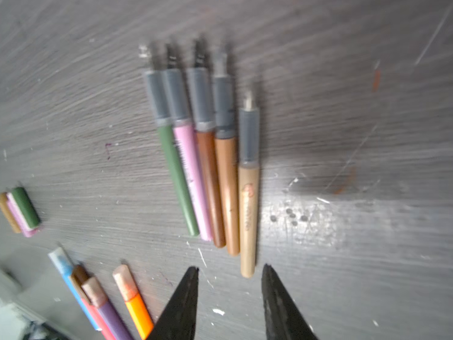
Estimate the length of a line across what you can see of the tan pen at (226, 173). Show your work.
Actual size: about 12.2 cm
Edges: (222, 48), (230, 254)
Size in the image = sqrt((230 - 222)^2 + (254 - 48)^2) = 206 px
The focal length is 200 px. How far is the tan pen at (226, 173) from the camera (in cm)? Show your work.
Depth = focal length * actual size / size in the image = 200 * 12.2 / 206 = 11.8 cm
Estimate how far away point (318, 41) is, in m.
0.091
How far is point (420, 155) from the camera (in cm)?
8.9
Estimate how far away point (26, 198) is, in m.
0.289
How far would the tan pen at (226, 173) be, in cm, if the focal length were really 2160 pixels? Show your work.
Depth = focal length * actual size / size in the image = 2160 * 12.2 / 206 = 127.9 cm
